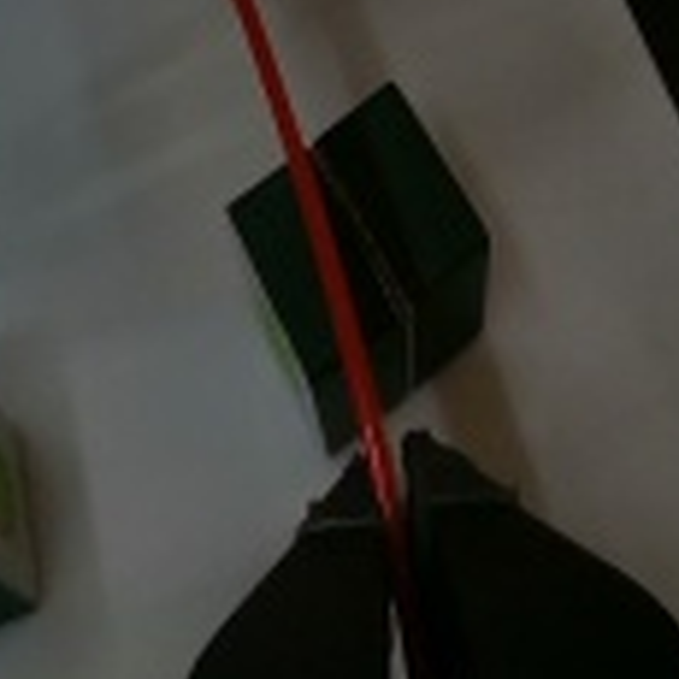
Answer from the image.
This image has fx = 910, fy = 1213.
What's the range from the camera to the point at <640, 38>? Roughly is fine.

Its depth is about 23 centimetres.

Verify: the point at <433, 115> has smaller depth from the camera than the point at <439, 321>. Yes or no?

no

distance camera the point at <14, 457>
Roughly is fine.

I'd say 21 centimetres.

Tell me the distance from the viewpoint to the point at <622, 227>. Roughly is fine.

Looks like 21 centimetres.

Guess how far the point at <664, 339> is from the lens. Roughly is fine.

That's 20 centimetres.

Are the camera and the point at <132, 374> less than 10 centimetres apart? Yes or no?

no

